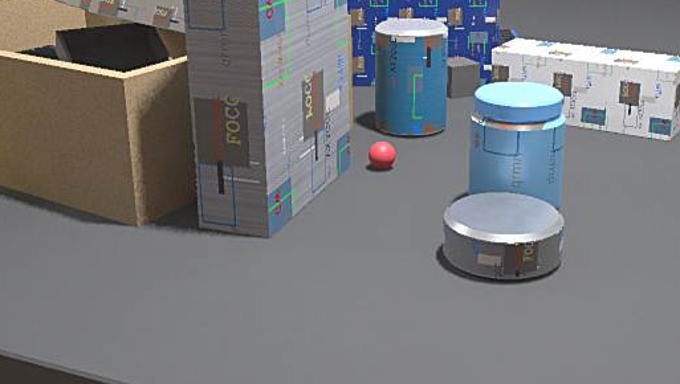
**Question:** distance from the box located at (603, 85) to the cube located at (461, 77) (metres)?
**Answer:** 0.187

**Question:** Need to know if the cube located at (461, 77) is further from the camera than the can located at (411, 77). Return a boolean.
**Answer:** true

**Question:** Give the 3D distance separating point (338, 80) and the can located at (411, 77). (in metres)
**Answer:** 0.125

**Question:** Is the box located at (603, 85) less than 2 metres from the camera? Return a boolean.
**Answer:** true

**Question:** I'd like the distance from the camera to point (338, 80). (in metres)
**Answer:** 0.783

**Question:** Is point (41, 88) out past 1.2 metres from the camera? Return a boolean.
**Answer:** false

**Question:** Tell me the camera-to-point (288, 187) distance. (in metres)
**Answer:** 0.711

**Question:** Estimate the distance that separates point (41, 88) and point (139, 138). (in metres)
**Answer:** 0.102

